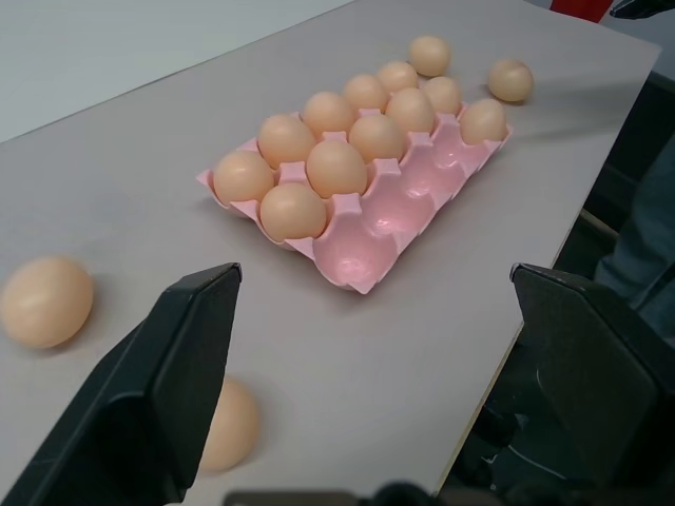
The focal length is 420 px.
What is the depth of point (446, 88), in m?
0.34
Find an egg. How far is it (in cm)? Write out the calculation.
Location: (47, 295)
Endpoints: (24, 345), (67, 258)
Size in the image = √((67 - 24)² + (345 - 258)²) = 97 px
Real size ≈ 4.5 cm
Depth = focal length × real size / size in the image = 420 × 4.5 / 97 = 19.5 cm
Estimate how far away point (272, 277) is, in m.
0.25
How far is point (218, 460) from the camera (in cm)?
16.8
